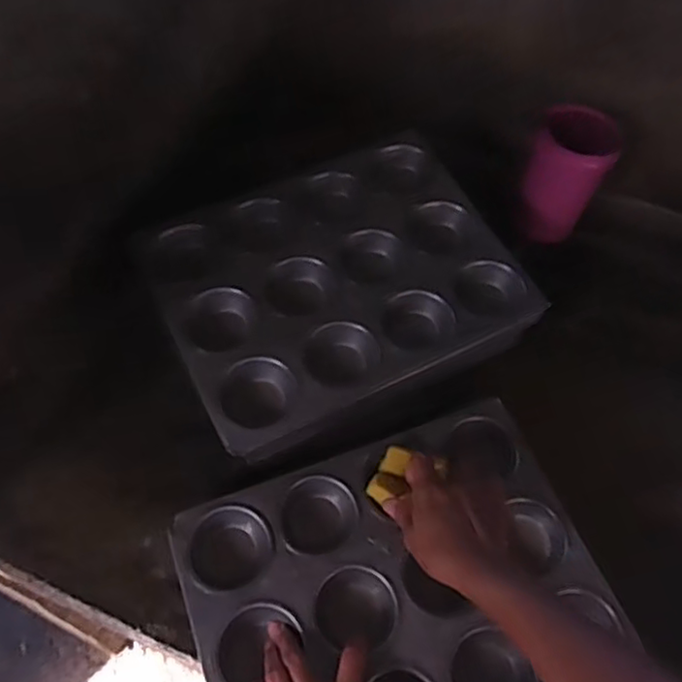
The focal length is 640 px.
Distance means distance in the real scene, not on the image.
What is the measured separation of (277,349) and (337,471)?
0.126 m

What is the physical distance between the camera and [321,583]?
1.765 ft

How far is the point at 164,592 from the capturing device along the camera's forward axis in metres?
0.564

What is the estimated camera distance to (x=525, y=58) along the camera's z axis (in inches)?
28.73

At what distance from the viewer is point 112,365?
63.5cm

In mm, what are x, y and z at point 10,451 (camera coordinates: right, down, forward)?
(-294, 99, 571)

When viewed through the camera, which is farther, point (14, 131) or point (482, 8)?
point (482, 8)

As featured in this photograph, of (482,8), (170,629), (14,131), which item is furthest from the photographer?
(482,8)

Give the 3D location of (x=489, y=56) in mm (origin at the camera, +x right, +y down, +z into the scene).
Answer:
(174, -332, 750)

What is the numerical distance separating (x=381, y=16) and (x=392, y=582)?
25.19 inches

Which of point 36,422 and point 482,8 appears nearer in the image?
point 36,422

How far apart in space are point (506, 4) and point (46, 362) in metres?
0.607

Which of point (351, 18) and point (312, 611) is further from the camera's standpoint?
point (351, 18)

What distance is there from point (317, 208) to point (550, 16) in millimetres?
325

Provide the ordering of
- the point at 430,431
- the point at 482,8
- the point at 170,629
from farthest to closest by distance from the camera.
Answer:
the point at 482,8
the point at 430,431
the point at 170,629

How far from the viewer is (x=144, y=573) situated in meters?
0.570

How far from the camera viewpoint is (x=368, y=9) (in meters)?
0.773

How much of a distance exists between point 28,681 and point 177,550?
2.925 feet

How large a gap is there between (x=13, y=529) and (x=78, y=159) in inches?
13.05

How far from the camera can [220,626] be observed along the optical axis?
0.514 m

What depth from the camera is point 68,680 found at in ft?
3.881

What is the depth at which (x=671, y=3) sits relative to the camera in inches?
25.58

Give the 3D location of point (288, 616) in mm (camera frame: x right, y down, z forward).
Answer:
(-43, 225, 524)
